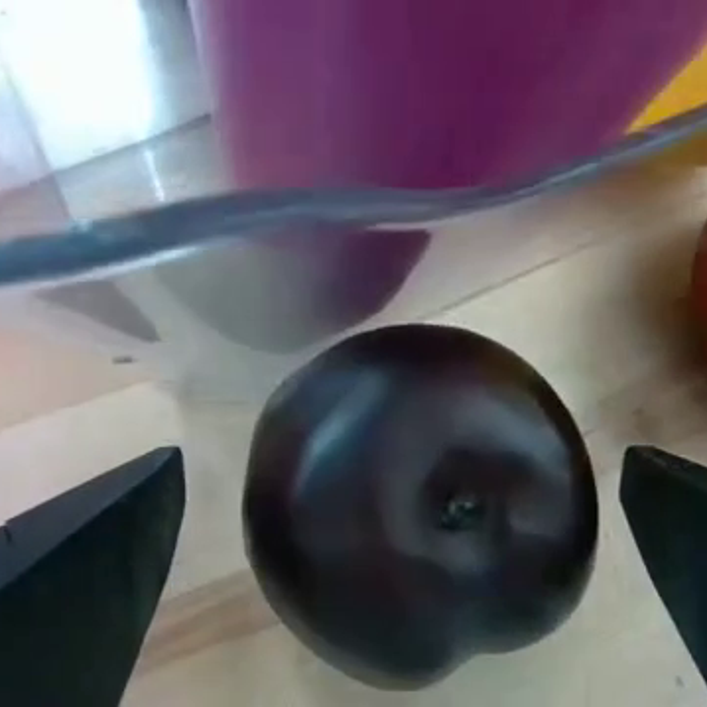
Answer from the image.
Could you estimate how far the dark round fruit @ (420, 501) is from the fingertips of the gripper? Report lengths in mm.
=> roughly 23mm
